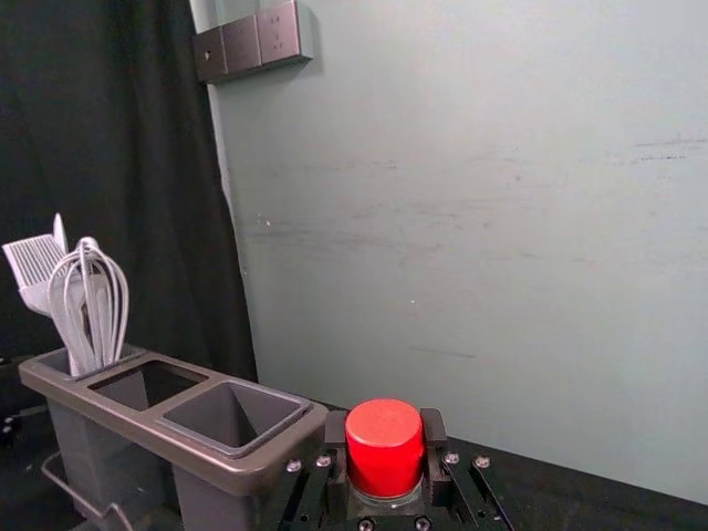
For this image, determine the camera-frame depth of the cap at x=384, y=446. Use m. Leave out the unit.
0.137

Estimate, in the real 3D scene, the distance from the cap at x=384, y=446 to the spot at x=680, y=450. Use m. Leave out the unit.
0.671

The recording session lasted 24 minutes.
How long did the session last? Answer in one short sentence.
The session lasted 24 minutes.

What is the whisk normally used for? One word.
Mixing

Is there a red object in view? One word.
Yes

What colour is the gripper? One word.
Black

